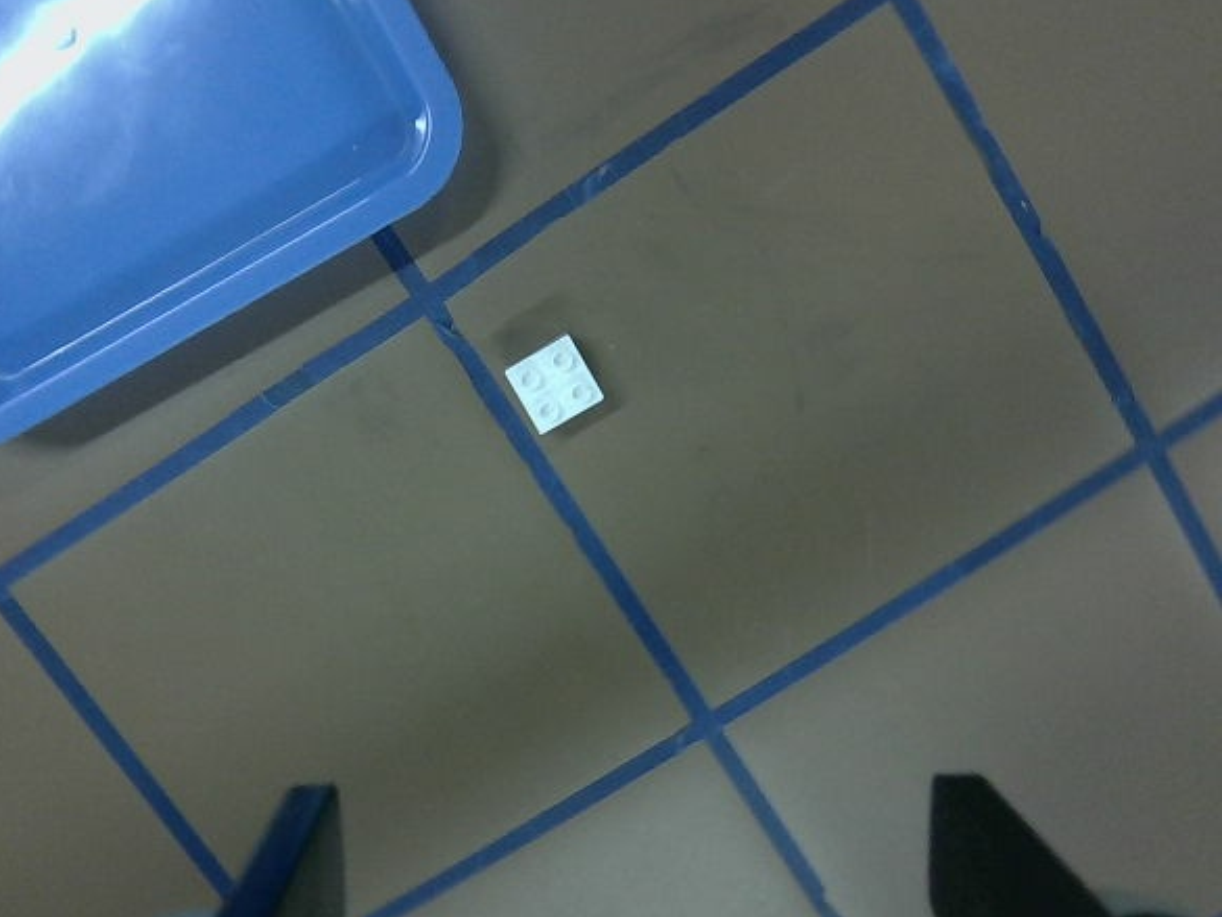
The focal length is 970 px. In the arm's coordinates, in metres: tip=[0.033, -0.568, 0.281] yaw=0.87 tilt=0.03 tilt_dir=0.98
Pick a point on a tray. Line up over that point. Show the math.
Tray: at (132, 138)
Where the gripper would land: (564, 511)
Error right in the picture ≈ -0.180 m
Error up in the picture ≈ 0.166 m
Picture right, in the arm's axes = (cos(yaw), sin(yaw)) = (cos(0.87), sin(0.87)) = (0.645, 0.764)
Picture up, in the arm's axes = (-sin(yaw), cos(yaw)) = (-0.764, 0.645)
Move = error right × picture right + error up × picture up = -0.180 × (0.645, 0.764) + 0.166 × (-0.764, 0.645) = (-0.243, -0.030) m
Target = tip + move = (0.033, -0.568) + (-0.243, -0.030) = (-0.210, -0.598) m
Length of the move = √((-0.243)² + (-0.030)²) = 0.245 m
Lined up already (within 0.02 m)? 0.245 ≥ 0.02, so no
